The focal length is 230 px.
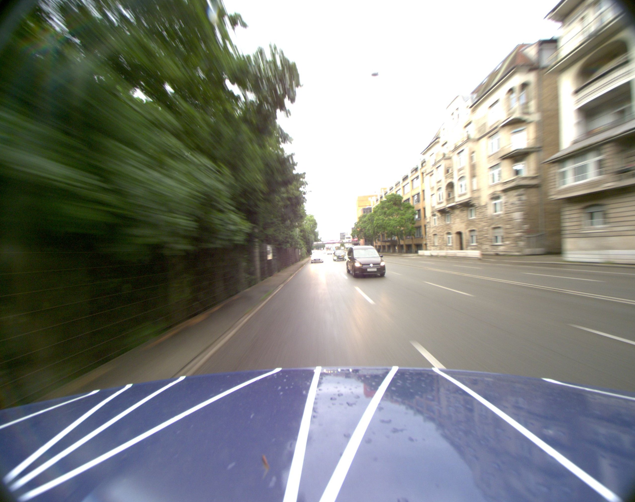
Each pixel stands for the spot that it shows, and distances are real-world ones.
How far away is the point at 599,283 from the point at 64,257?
48.4 feet

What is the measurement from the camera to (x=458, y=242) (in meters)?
32.2

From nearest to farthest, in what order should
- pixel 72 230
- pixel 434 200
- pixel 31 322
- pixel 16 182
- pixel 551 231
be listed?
pixel 16 182, pixel 72 230, pixel 31 322, pixel 551 231, pixel 434 200

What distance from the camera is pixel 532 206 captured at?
2175 centimetres

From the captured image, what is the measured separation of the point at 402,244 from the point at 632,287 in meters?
63.1

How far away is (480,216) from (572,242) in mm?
10365

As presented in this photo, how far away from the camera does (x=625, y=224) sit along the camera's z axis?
14219 millimetres

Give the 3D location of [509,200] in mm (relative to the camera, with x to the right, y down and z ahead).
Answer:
(19459, -5058, 22914)

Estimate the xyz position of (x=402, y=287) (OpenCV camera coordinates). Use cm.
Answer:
(351, 151, 939)

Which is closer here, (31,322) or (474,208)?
(31,322)

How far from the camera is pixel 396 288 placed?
926cm

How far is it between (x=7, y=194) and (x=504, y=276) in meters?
15.1

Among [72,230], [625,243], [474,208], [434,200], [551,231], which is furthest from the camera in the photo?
[434,200]

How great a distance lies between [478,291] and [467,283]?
1614 millimetres

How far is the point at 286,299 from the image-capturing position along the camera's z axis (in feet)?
26.6

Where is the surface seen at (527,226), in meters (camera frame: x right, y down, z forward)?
(20.15, -2.30, 21.65)

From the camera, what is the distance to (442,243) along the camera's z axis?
35960 millimetres

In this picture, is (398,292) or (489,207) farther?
(489,207)

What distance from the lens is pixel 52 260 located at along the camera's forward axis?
2.95 m

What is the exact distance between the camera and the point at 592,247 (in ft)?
52.6

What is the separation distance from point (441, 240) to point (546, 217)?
47.8 ft

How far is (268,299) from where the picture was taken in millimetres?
7800

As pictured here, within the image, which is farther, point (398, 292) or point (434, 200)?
point (434, 200)
